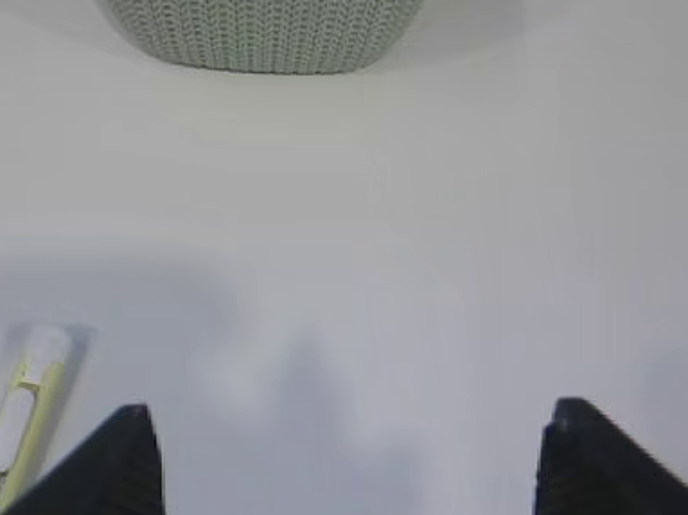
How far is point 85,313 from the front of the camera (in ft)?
1.083

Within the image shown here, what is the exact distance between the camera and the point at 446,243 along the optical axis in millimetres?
358

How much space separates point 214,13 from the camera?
337 mm

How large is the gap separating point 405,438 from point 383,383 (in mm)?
22

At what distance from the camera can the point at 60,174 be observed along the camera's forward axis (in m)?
0.355

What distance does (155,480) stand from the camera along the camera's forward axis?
112 mm

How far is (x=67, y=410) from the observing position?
314 millimetres

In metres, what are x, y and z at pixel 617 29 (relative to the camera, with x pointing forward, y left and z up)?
(0.418, -0.130, 0.109)

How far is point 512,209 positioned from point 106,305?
16.8 cm

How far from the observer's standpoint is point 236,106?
37.8 centimetres

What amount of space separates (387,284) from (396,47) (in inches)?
4.70

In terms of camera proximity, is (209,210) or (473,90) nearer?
(209,210)

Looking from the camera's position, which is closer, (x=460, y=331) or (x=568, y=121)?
(x=460, y=331)

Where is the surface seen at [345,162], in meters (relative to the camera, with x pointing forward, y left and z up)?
(0.371, -0.001, 0.040)

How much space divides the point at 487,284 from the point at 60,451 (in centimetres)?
17.1

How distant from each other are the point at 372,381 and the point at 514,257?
3.16 inches

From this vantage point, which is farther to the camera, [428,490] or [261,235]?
[261,235]

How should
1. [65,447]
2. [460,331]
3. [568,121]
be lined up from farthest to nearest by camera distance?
[568,121] → [460,331] → [65,447]

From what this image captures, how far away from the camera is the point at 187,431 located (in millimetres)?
314

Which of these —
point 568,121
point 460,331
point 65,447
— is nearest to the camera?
point 65,447

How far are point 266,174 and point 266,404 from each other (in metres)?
0.098

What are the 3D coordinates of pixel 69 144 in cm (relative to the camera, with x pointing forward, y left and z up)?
(36.2, 11.2, 4.6)

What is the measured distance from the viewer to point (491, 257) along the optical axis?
0.357m
